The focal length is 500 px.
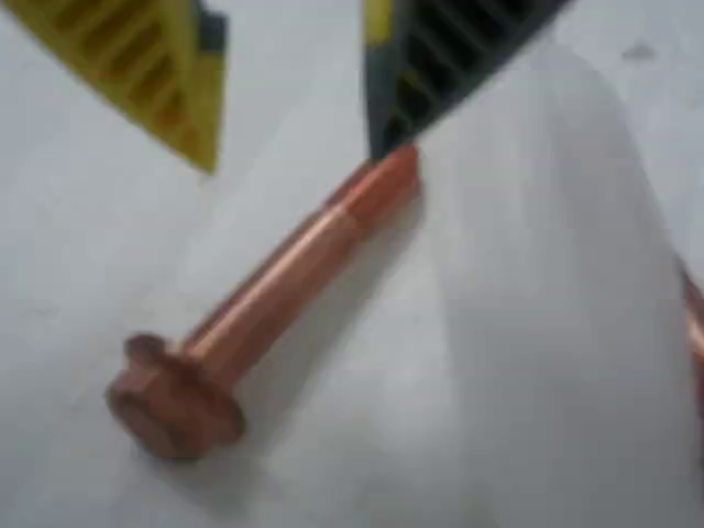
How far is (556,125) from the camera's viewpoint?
0.468ft
